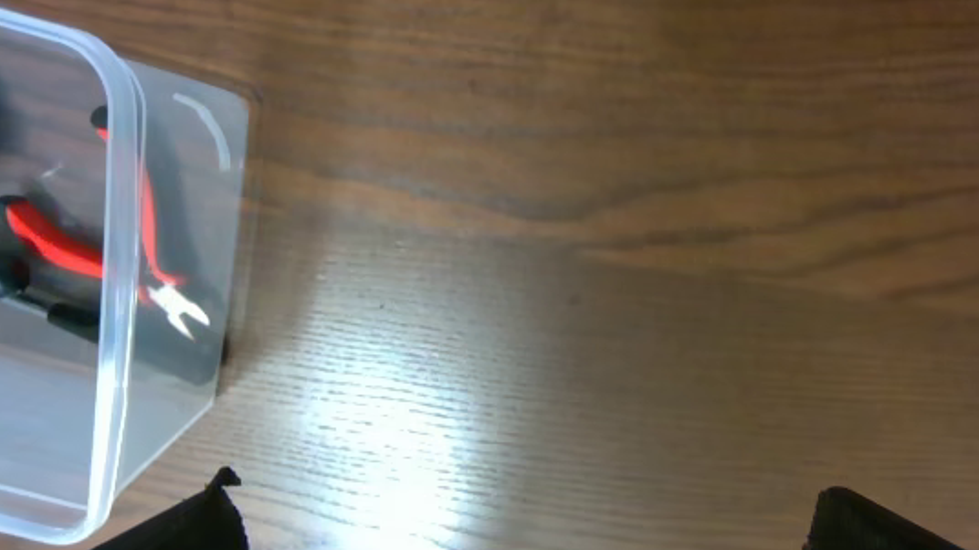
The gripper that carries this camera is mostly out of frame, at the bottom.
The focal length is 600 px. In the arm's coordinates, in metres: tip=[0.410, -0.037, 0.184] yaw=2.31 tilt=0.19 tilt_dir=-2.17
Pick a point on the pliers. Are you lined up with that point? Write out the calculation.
Pliers: pixel (70, 254)
Going straight down, the gripper lands at: (540, 292)
Error right in the picture ≈ -0.228 m
Error up in the picture ≈ 0.016 m
Picture right, in the arm's axes = (cos(yaw), sin(yaw)) = (cos(2.31), sin(2.31)) = (-0.674, 0.739)
Picture up, in the arm's axes = (-sin(yaw), cos(yaw)) = (-0.739, -0.674)
Move = error right · picture right + error up · picture up = -0.228 · (-0.674, 0.739) + 0.016 · (-0.739, -0.674) = (0.142, -0.179) m
Goal = tip + move = (0.410, -0.037) + (0.142, -0.179) = (0.552, -0.216) m
Distance to move = √(0.142² + (-0.179)²) = 0.228 m
Lined up (within 0.02 m)? 0.228 ≥ 0.02, so no
